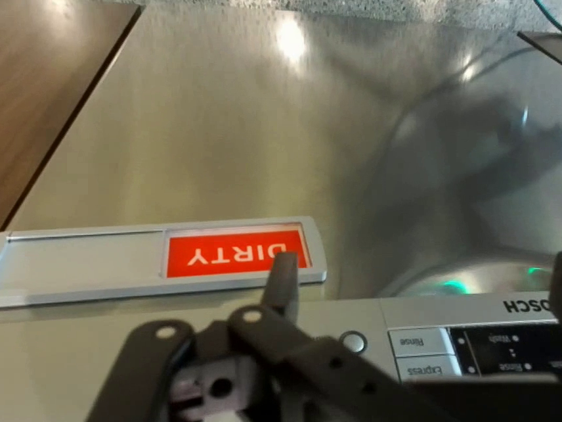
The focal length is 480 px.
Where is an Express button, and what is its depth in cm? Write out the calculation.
Pixel: (427, 365)
Edge pixels: (398, 370), (458, 365)
Size in the image = √((458 − 398)² + (370 − 365)²) = 60 px
True size ≈ 2.9 cm
Distance from the camera = focal length × true size ÷ size in the image = 480 × 2.9 ÷ 60 = 23.2 cm
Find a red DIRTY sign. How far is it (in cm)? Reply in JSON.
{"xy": [224, 253], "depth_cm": 27.1}
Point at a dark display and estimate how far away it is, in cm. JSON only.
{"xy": [500, 346], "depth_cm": 23.2}
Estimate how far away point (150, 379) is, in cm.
9.2
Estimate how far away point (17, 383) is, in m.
0.199
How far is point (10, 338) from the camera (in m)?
0.214
